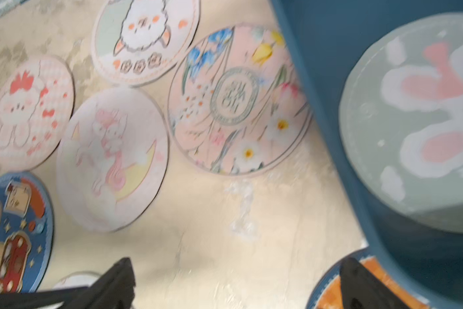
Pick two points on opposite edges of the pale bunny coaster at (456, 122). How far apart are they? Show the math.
Actual size ≈ 18.5 cm
Opposite edges: (448, 13), (448, 230)
Size in the image = 230 - 13 = 217 px
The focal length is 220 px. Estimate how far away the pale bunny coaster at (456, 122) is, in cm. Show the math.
Depth = focal length * actual size / size in the image = 220 * 18.5 / 217 = 18.8 cm
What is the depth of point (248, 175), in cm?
24.1
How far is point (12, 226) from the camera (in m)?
0.321
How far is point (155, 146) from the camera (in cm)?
28.0
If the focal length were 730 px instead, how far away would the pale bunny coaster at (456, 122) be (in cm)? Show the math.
Depth = focal length * actual size / size in the image = 730 * 18.5 / 217 = 62.2 cm
